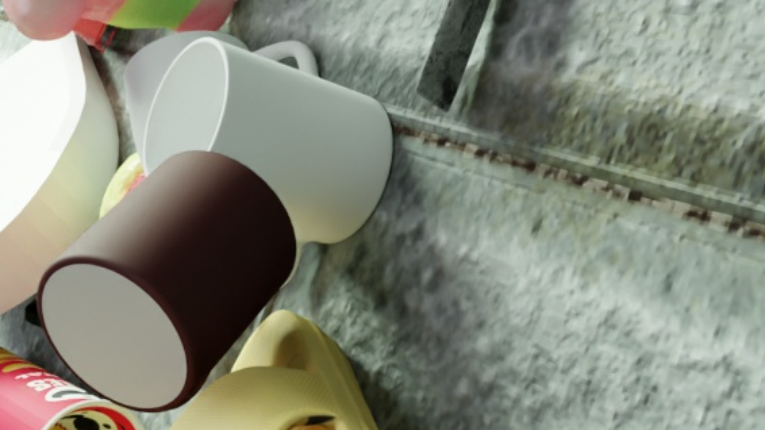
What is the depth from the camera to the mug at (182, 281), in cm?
50.7
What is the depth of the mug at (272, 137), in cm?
57.4
